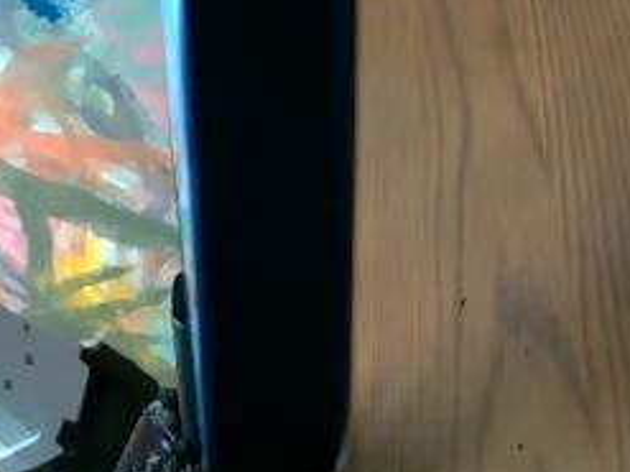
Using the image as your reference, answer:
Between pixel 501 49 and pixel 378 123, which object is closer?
pixel 501 49

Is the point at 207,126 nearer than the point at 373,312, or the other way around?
the point at 207,126

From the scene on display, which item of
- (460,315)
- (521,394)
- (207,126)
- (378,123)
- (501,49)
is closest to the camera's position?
(207,126)

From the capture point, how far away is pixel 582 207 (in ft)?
1.373

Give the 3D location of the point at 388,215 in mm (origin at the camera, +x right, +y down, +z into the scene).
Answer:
(48, -15, 579)

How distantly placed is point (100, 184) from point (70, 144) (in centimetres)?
8.2

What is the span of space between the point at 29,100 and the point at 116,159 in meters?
0.146

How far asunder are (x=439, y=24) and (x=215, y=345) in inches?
23.60

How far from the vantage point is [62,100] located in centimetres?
104.1

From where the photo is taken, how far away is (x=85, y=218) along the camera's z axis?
3.980 feet

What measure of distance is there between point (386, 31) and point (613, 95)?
317 mm

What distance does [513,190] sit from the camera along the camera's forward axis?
0.470 m

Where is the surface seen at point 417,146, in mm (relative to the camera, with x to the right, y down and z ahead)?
(68, -62, 583)

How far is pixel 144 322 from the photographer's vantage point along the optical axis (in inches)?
55.09

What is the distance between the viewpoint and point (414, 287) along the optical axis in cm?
51.5

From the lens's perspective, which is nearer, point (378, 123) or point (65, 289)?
point (378, 123)

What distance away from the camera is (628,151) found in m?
0.407

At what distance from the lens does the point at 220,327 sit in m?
0.063

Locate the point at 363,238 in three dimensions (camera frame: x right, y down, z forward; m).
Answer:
(0.031, 0.001, 0.597)

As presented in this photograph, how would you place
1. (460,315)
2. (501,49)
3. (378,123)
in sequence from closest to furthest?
(460,315) < (501,49) < (378,123)

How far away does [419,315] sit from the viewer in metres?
0.499

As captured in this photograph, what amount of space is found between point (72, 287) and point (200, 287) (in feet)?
4.385

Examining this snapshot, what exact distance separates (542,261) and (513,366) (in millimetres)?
54
